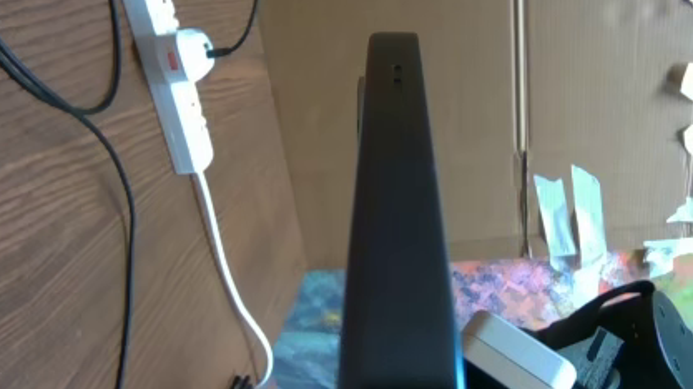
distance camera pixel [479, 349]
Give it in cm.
Approx. 18.0 centimeters
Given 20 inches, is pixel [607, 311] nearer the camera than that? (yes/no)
Yes
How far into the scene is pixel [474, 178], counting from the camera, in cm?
Approx. 97.8 centimeters
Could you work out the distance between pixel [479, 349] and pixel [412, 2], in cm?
Approx. 80.7 centimeters
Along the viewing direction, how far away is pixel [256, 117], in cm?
Approx. 89.5 centimeters
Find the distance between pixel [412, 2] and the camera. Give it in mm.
Approx. 895 millimeters
